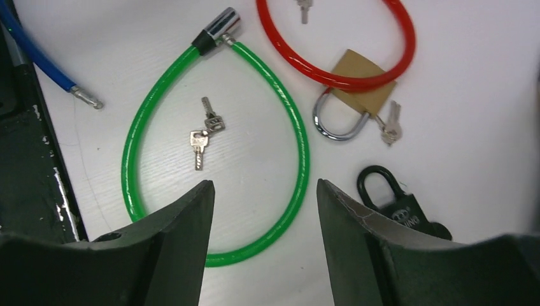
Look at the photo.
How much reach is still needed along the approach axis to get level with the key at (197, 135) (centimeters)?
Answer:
roughly 11.2cm
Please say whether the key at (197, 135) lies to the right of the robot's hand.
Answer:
no
